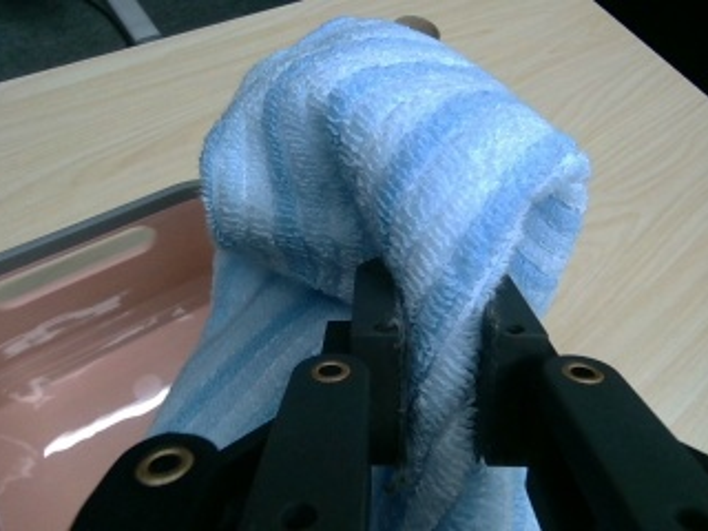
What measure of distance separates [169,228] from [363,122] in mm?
206

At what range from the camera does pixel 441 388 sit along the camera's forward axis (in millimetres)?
82

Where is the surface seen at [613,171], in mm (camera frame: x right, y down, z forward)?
(247, -89, 439)

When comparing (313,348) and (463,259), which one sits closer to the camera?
(463,259)

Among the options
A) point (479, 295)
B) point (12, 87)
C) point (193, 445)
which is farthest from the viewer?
point (12, 87)

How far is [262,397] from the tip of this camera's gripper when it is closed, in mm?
46

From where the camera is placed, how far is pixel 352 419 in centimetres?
6.1

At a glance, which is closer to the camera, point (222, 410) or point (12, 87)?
point (222, 410)

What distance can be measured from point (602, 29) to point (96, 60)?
54.7 cm

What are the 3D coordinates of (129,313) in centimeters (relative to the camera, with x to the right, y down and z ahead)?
(-13.8, 2.9, 30.4)

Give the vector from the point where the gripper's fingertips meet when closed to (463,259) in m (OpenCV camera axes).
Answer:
(0.002, -0.007, -0.028)

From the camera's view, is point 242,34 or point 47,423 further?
point 242,34

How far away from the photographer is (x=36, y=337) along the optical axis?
0.277 metres

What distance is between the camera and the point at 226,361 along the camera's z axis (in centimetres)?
12.7

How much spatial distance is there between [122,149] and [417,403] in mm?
362

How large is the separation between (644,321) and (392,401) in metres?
0.359

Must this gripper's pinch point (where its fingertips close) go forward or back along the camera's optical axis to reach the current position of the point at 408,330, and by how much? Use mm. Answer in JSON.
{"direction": "back", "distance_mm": 25}

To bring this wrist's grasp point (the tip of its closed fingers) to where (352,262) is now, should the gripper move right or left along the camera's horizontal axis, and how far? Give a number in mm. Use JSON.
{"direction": "left", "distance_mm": 18}

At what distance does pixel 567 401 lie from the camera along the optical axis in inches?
2.46

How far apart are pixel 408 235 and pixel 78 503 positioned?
0.267 metres

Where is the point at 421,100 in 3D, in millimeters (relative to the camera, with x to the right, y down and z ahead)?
(14, -33, 94)

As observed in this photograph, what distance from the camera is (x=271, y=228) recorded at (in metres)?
0.111

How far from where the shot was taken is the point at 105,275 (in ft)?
0.891

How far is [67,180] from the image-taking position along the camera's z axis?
0.355 metres

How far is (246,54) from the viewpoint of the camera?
0.440 meters

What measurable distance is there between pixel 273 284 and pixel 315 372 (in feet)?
0.213

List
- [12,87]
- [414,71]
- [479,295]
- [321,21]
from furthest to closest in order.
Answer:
1. [321,21]
2. [12,87]
3. [414,71]
4. [479,295]
